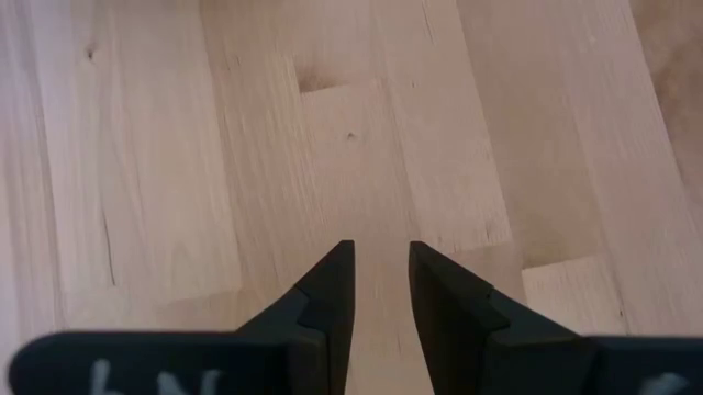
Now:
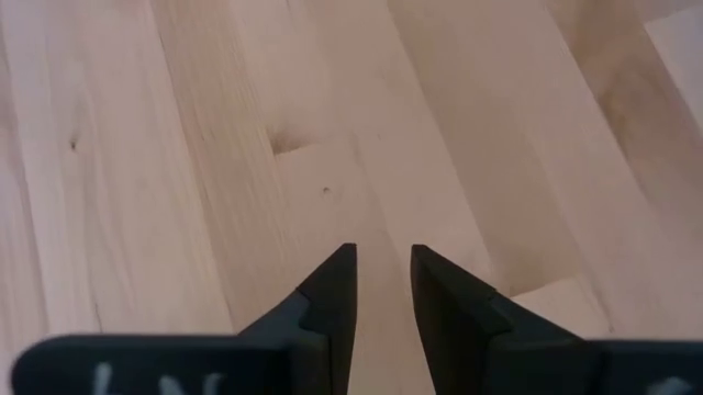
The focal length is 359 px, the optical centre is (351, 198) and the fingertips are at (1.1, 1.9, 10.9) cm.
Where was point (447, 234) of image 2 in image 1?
[471, 195]
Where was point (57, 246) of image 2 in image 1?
[69, 163]
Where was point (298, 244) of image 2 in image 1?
[317, 190]
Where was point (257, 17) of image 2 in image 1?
out of view
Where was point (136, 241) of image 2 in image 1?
[151, 168]
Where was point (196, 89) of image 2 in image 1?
[224, 11]
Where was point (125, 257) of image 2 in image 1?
[139, 184]
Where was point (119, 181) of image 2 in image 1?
[136, 100]
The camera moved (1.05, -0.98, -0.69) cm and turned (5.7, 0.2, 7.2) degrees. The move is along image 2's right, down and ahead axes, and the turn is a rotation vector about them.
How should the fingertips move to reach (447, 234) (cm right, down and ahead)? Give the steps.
Same point in image 1: (471, 195)
Lens distortion: small
With the camera's turn undone = (471, 195) rotated by (-5.7, -0.2, -7.2) degrees = (471, 216)
Shift in x = 471 − 447 = 24 px
Pixels from centre = 471 − 351 = 120 px
Depth = (focal length × move right − pixels from centre × move ahead) ÷ shift = (359 × 1.05 − 120 × (-0.69)) ÷ 24 = (376.95 − (-82.8)) ÷ 24 = 459.75 ÷ 24 = 19.2 cm
Right of the camera = (x − centre x) × depth ÷ focal length = (447 − 351) × 19.2 ÷ 359 = 5.1 cm
Down from the camera = (y − centre y) × depth ÷ focal length = (234 − 198) × 19.2 ÷ 359 = 1.9 cm
Offset = (right, down, depth) − fingertips = (5.1, 1.9, 19.2) − (1.1, 1.9, 10.9) = (4.0, 0.0, 8.3) cm
Is that point where the fingertips would close? no
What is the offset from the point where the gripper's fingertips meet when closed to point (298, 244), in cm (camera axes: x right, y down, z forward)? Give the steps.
Same point in image 1: (317, 190)
Lens distortion: small
With the camera's turn undone = (317, 190) rotated by (-5.7, -0.2, -7.2) degrees = (317, 230)
Shift in x = 317 − 298 = 19 px
Pixels from centre = 317 − 351 = -34 px
Depth = (focal length × move right − pixels from centre × move ahead) ÷ shift = (359 × 1.05 − (-34) × (-0.69)) ÷ 19 = (376.95 − 23.46) ÷ 19 = 353.49 ÷ 19 = 18.6 cm
Right of the camera = (x − centre x) × depth ÷ focal length = (298 − 351) × 18.6 ÷ 359 = -2.7 cm
Down from the camera = (y − centre y) × depth ÷ focal length = (244 − 198) × 18.6 ÷ 359 = 2.4 cm
Offset = (right, down, depth) − fingertips = (-2.7, 2.4, 18.6) − (1.1, 1.9, 10.9) = (-3.8, 0.5, 7.7) cm
Is that point where the fingertips would close? no
